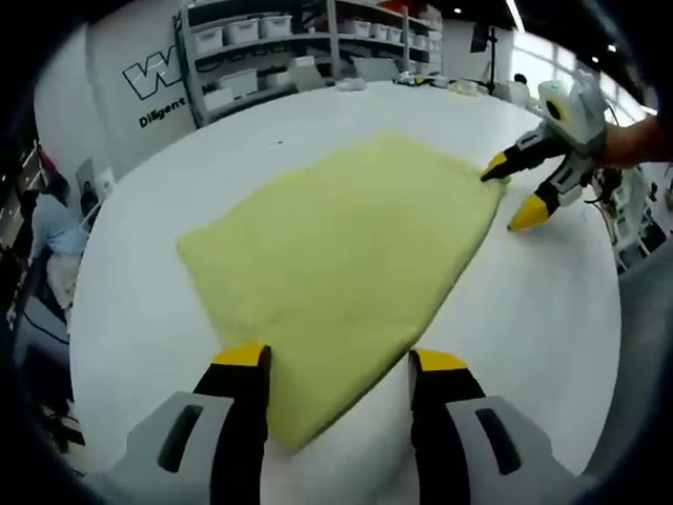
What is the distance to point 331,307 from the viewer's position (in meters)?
0.139

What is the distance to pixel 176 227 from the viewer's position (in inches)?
8.77

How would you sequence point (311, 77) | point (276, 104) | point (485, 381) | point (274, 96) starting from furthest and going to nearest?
point (274, 96) > point (311, 77) > point (276, 104) > point (485, 381)

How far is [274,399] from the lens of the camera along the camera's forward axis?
0.100 metres

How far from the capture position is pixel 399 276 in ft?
0.499

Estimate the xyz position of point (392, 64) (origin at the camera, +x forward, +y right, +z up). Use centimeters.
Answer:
(122.5, 39.7, 142.5)

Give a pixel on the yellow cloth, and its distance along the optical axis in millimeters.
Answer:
[337,247], 172 millimeters

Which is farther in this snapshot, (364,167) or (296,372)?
(364,167)

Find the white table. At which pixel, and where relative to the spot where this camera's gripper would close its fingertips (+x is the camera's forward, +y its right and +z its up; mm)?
(526, 316), offset (-3, 144, 1)

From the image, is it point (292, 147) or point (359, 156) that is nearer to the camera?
point (359, 156)

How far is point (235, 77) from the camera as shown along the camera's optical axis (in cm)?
142.2

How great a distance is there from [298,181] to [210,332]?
0.186 meters

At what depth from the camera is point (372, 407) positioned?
0.330 ft

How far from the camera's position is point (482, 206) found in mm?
202

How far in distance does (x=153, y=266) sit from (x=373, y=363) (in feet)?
0.792

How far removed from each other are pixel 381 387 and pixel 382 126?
42.7cm

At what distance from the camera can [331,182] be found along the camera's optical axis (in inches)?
9.44

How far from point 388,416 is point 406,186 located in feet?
0.685

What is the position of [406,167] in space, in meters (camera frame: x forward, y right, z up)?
(0.253, 0.081, 0.103)
